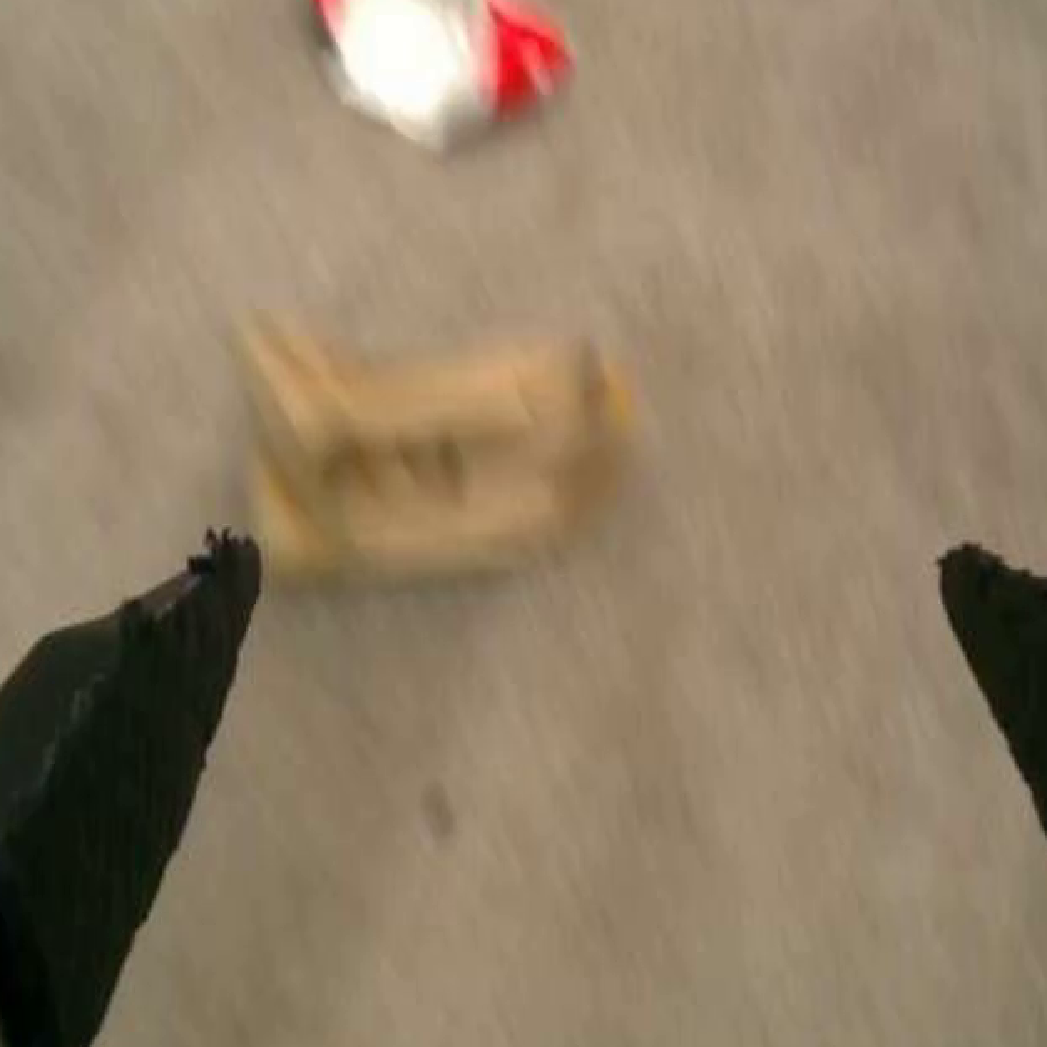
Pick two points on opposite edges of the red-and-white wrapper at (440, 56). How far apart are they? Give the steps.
True size ≈ 15.0 cm
Opposite edges: (330, 56), (571, 56)
Size in pixels = 571 − 330 = 241 px
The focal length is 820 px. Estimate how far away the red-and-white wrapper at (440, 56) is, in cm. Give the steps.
Depth = focal length × true size ÷ size in pixels = 820 × 15.0 ÷ 241 = 51.0 cm
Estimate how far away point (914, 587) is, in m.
0.42
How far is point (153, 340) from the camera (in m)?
0.40
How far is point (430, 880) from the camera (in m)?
0.32
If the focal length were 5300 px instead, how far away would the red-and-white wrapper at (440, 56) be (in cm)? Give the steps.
Depth = focal length × true size ÷ size in pixels = 5300 × 15.0 ÷ 241 = 329.9 cm
